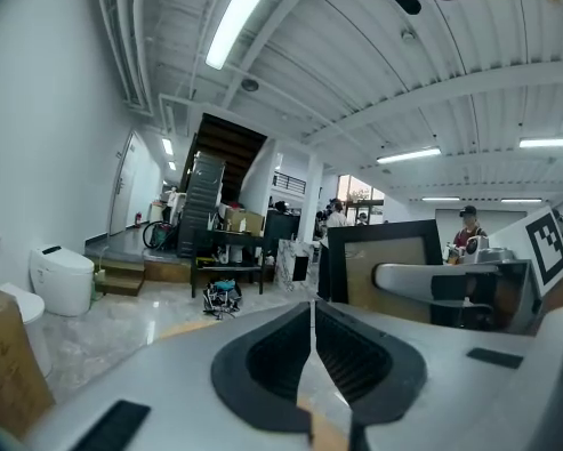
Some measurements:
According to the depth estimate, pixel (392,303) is 0.12 m from the camera.
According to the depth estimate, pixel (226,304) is 1.78 m from the camera.
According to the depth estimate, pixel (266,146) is 3.50 m from the camera.
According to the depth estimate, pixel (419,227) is 0.13 m from the camera.
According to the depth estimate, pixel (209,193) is 2.68 m from the camera.
